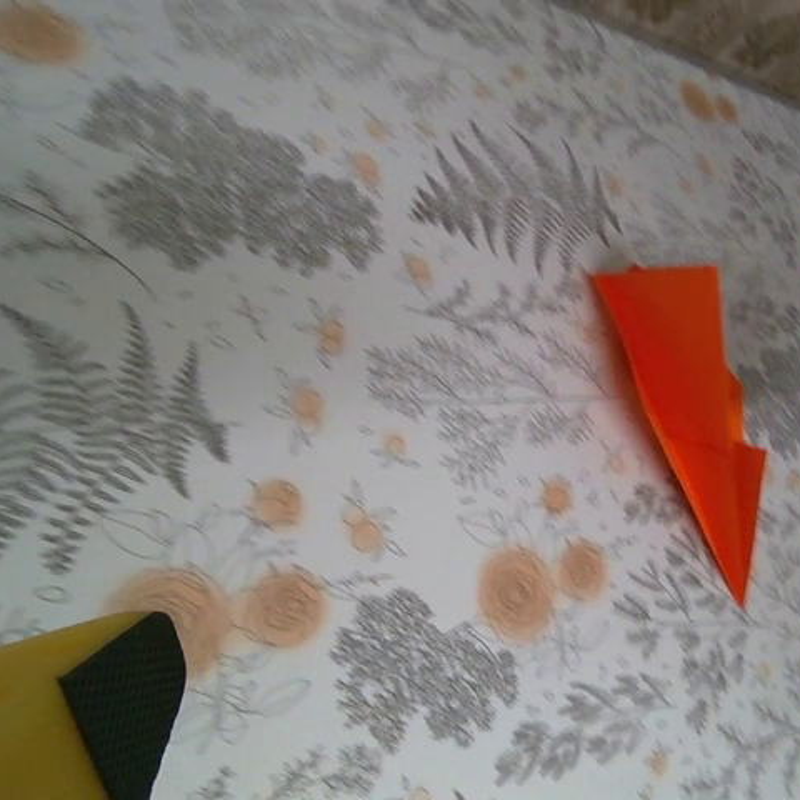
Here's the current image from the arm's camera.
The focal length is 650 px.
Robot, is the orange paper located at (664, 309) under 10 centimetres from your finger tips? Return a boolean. false
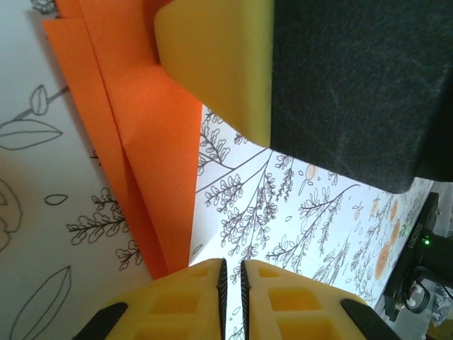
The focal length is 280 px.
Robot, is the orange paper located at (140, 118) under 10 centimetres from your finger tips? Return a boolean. true
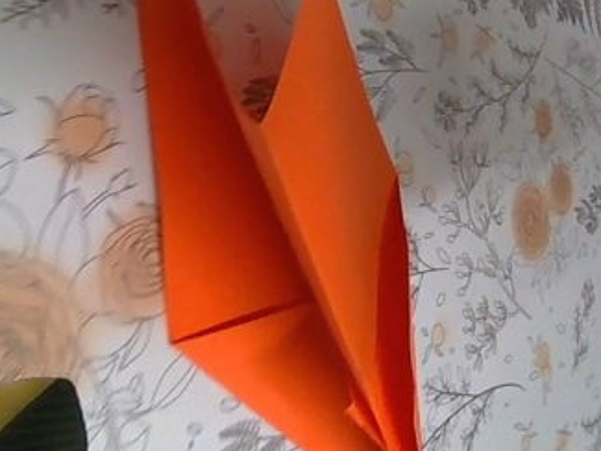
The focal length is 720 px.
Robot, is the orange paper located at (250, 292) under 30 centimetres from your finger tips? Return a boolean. true
